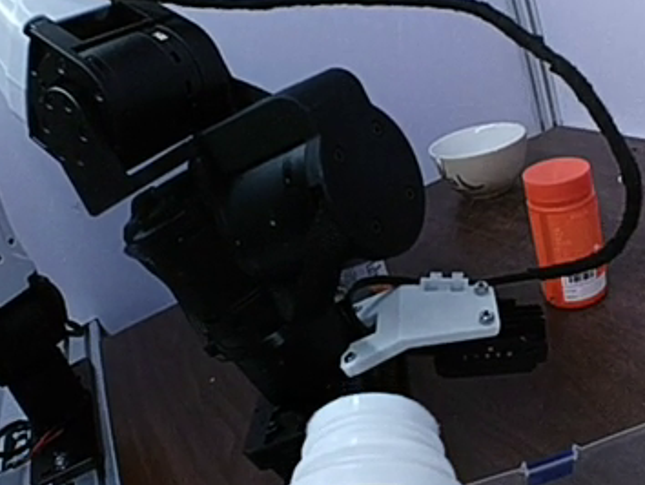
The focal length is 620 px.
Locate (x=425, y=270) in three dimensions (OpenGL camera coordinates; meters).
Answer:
(0.099, -0.027, -0.589)

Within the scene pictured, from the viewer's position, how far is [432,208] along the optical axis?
2.387 ft

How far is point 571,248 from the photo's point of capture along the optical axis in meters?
0.426

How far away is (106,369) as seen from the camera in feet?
2.022

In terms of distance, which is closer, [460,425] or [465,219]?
[460,425]

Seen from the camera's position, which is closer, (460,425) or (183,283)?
(183,283)

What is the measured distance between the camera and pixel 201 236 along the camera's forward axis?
0.250m

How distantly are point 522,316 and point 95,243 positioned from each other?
0.593 m

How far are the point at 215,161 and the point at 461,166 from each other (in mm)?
491

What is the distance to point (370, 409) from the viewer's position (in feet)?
0.330

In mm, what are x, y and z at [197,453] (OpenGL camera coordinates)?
(-95, -157, -441)

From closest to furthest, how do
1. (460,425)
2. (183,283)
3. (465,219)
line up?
(183,283) → (460,425) → (465,219)

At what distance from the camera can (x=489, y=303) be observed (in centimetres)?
27.3

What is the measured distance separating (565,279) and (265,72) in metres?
0.471

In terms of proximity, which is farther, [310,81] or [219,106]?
[219,106]

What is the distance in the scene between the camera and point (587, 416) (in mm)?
344

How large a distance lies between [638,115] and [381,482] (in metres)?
0.807

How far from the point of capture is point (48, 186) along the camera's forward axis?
694mm

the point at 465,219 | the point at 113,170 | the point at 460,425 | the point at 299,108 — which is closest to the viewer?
the point at 299,108

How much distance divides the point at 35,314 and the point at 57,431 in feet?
0.365

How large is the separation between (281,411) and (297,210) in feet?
0.393

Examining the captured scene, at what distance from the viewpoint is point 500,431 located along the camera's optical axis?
36.2 cm

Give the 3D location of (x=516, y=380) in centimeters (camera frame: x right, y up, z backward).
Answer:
(13.2, -9.3, -40.0)
